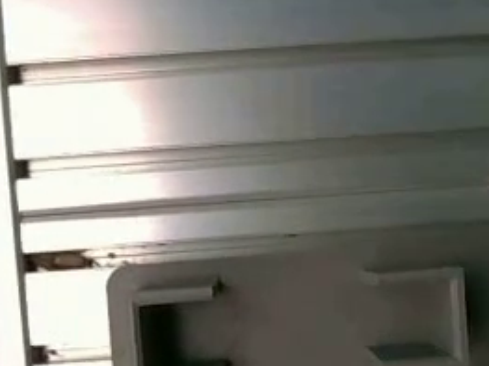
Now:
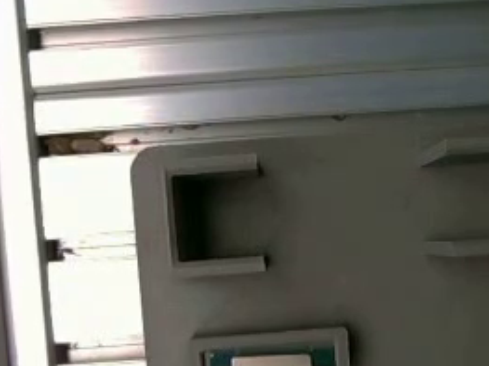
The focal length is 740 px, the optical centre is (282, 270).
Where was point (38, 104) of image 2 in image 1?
[25, 226]
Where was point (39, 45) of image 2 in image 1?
[27, 174]
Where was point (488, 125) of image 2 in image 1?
[425, 243]
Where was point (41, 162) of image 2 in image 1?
[28, 277]
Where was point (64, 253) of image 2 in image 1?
[48, 355]
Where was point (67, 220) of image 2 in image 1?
[51, 328]
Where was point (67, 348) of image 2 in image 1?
out of view
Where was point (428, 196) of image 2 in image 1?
[371, 307]
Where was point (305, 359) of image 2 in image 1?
out of view
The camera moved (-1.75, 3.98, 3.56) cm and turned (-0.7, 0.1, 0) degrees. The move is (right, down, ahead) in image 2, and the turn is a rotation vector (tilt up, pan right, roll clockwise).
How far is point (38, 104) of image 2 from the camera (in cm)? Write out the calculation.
In image 1: (25, 226)
Lens distortion: small
Without the rotation = (25, 226) rotated by (0.7, -0.1, 0) degrees = (23, 217)
Disparity in y = 217 − 104 = 113 px
Pixels from centre = 217 − 270 = -53 px
Depth = (focal length × move down − pixels from centre × move ahead) / disparity = (740 × 3.98 − (-53) × 3.56) / 113 = (2945.2 − (-188.68)) / 113 = 3133.88 / 113 = 27.7 cm
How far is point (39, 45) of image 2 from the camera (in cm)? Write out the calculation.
In image 1: (27, 174)
Lens distortion: small
Without the rotation = (27, 174) rotated by (0.7, -0.1, 0) degrees = (25, 165)
Disparity in y = 165 − 45 = 120 px
Pixels from centre = 165 − 270 = -105 px
Depth = (focal length × move down − pixels from centre × move ahead) / disparity = (740 × 3.98 − (-105) × 3.56) / 120 = (2945.2 − (-373.8)) / 120 = 3319 / 120 = 27.7 cm
